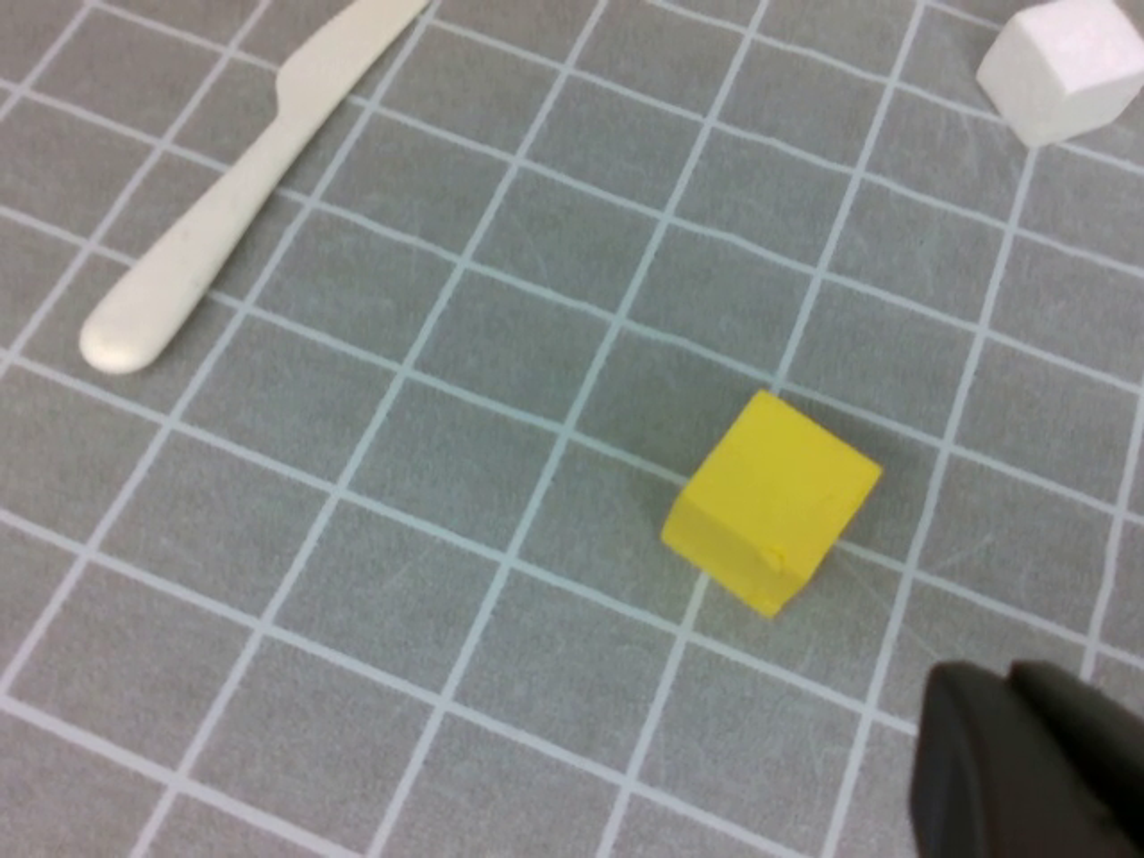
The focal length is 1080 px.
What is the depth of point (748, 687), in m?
0.26
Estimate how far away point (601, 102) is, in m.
0.33
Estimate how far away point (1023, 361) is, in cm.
30.2
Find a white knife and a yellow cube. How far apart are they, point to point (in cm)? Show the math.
White knife: pixel (149, 304), depth ≈ 28.0 cm
Yellow cube: pixel (757, 519), depth ≈ 24.1 cm
Gap across the image ≈ 15.8 cm
Depth gap = 28.0 - 24.1 = 3.9 cm
Distance = √(gap across the image² + depth gap²) = √(15.8² + 3.9²) = 16.3 cm
